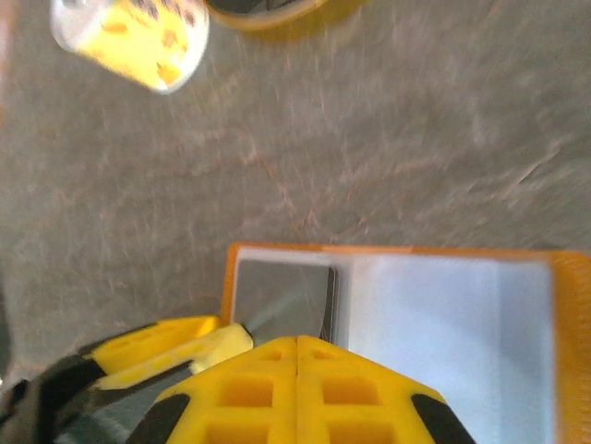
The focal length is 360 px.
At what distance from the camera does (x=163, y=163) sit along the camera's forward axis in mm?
247

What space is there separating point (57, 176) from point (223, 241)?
8.81 inches

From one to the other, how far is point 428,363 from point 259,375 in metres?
0.089

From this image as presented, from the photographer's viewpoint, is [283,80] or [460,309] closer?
[460,309]

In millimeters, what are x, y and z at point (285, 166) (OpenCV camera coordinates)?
(-7, -28, 191)

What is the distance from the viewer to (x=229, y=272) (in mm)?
203

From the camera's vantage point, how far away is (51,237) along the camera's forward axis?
0.323 m

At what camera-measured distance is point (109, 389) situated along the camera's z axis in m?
0.132

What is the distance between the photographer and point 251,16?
18.9 centimetres

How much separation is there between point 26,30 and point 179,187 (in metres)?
0.357

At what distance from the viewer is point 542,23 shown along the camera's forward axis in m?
0.134

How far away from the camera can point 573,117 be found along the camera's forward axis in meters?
0.126

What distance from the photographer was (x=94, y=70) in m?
0.316

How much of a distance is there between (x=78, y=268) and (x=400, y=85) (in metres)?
0.279

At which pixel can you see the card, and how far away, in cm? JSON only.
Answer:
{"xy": [277, 296], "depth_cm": 17.8}

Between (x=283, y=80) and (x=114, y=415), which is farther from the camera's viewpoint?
(x=283, y=80)

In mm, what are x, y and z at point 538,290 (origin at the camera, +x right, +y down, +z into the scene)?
(83, 25, 123)

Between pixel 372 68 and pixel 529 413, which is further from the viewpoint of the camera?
pixel 372 68
